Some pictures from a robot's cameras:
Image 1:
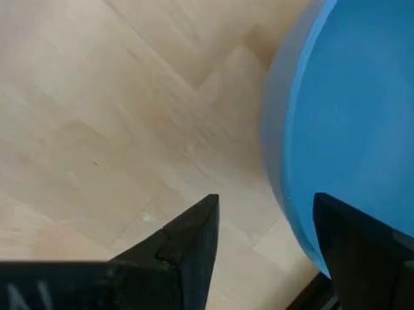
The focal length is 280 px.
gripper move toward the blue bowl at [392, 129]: 80 millimeters right, 13 millimeters up and 62 millimeters forward
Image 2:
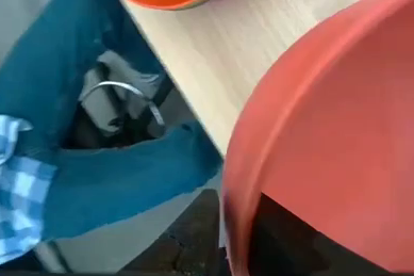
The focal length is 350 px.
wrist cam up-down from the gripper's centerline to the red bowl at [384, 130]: 10 millimeters up
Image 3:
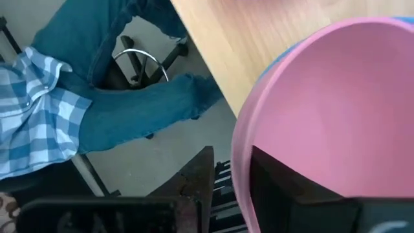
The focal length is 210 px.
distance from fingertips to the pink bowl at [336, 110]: 88 millimeters
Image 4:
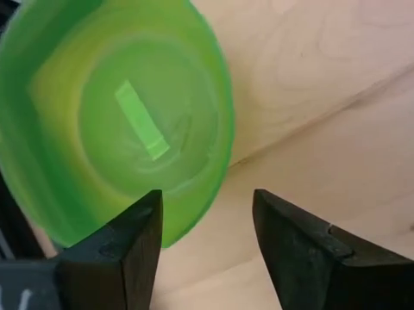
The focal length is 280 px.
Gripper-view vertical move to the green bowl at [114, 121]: up
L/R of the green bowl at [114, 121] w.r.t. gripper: left
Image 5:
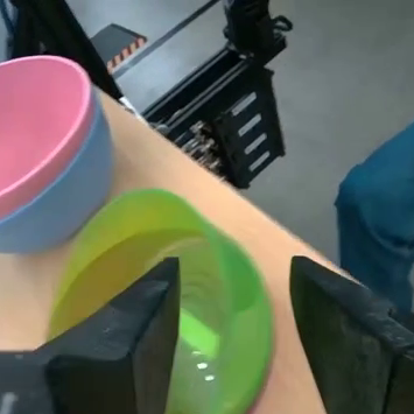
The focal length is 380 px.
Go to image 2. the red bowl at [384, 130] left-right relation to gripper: right
